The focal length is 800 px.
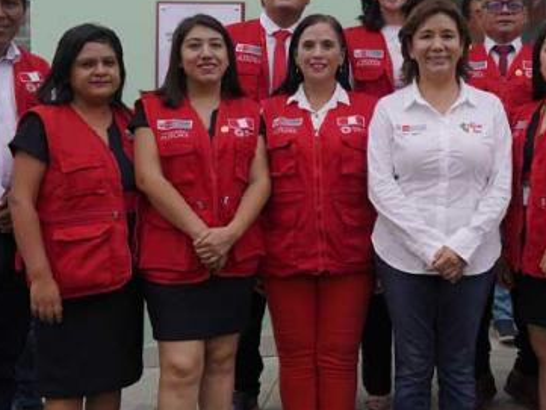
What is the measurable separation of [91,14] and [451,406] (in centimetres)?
349

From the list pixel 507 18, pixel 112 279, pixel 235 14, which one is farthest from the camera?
pixel 235 14

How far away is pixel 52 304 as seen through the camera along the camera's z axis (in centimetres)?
283

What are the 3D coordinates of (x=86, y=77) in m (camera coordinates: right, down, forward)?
(-0.63, -0.44, 2.90)

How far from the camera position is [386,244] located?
289 centimetres

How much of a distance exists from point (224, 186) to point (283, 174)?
0.75 feet

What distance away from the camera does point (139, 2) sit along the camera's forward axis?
517cm

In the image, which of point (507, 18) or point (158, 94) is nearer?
point (158, 94)

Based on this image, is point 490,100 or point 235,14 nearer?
point 490,100

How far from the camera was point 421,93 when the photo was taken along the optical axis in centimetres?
294

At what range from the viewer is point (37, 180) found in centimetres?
283

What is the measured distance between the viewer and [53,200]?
2.83 m

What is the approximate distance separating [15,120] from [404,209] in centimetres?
151

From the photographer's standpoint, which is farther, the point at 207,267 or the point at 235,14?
the point at 235,14

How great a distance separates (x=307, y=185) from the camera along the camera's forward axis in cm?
297

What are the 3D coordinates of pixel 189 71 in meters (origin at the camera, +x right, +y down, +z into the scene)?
(-0.29, -0.48, 2.96)

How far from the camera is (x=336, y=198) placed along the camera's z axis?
298 centimetres

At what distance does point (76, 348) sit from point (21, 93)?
3.29 feet

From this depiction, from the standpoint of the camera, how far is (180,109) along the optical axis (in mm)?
2932

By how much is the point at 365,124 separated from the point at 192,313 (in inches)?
36.6

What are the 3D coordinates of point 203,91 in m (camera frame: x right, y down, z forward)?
(-0.25, -0.42, 3.01)

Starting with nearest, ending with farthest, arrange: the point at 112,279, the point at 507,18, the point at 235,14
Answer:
1. the point at 112,279
2. the point at 507,18
3. the point at 235,14

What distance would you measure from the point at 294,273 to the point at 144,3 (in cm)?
278
